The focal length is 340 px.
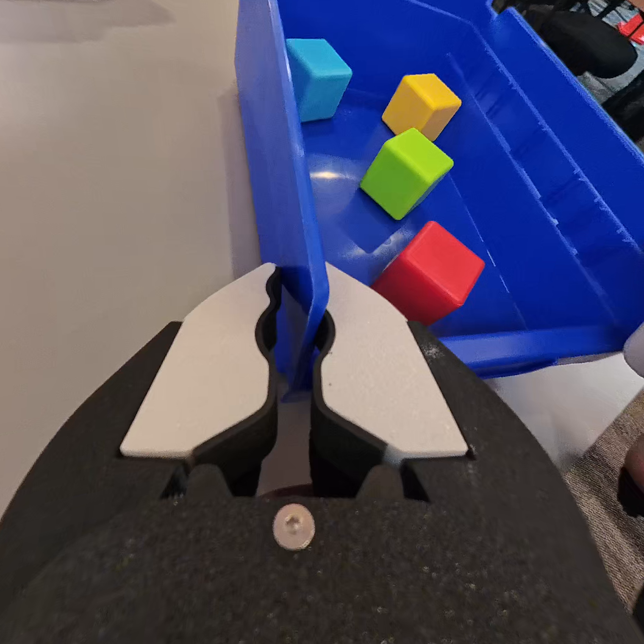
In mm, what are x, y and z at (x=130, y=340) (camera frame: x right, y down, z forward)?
(-96, 8, 164)

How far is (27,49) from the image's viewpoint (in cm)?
21.3

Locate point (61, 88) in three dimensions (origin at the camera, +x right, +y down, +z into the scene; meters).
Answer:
(-0.182, -0.162, 0.209)

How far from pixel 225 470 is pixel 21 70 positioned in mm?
306

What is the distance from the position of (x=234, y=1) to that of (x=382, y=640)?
479mm

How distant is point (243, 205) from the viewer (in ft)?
0.721

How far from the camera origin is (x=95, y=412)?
0.224 feet

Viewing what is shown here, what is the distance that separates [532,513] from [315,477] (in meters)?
0.121

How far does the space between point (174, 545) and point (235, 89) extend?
31.9 cm

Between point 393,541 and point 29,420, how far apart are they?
0.160 metres

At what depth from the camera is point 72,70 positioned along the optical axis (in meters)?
0.218

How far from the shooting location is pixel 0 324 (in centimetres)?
14.7

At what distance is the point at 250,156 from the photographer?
20.0 cm

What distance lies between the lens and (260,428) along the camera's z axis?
0.234ft

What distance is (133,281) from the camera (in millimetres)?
176

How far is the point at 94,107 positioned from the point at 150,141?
0.152 feet

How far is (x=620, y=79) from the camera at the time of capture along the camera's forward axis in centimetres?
276.2

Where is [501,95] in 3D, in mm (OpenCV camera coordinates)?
(137, -177, 259)
